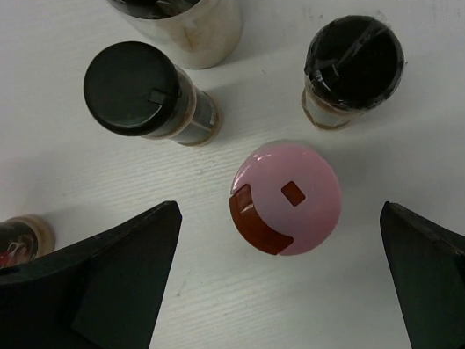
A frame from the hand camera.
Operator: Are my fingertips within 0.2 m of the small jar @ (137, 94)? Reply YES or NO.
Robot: YES.
